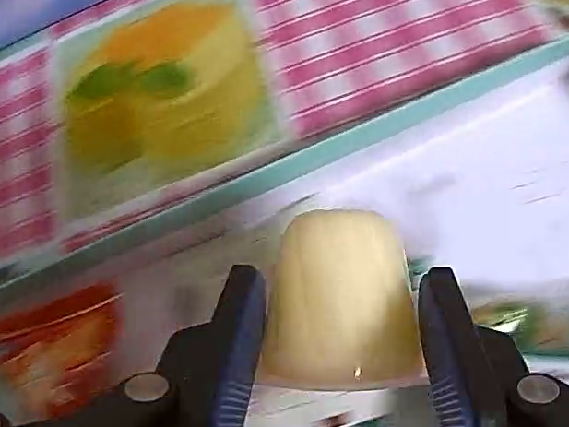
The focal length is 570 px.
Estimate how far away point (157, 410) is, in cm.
7.3
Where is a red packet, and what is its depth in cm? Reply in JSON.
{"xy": [49, 340], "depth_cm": 18.1}
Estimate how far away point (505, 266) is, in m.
0.201
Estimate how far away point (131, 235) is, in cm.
20.8
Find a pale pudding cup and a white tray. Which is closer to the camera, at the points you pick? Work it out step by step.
Pale pudding cup: pixel (339, 303), depth ~ 11.2 cm
White tray: pixel (556, 165), depth ~ 21.5 cm
Compare the depths: 11.2 < 21.5
Answer: pale pudding cup
